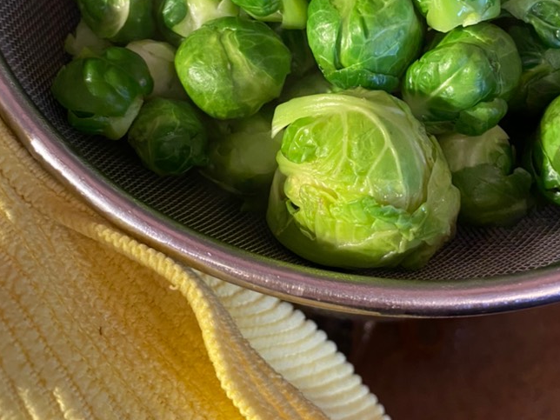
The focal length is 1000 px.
> I want to know how far the brussels sprout near <359, 183> is from the camera. Use centimetres.
22.1 centimeters
> How far apart are the brussels sprout near <359, 183> and the point at <349, 55> in real space, point to point? Use centimetres.
3.0 centimeters
> For the log: distance between the point at <499, 191> and the point at <356, 120>? Use centimetres.
4.3 centimeters
> From where this photo was taken, how far away is the point at <349, 159>? Use centimetres.
22.1 centimeters
> Is the separation between the point at <349, 55> and the camera under 10 centimeters? Return a boolean.
False
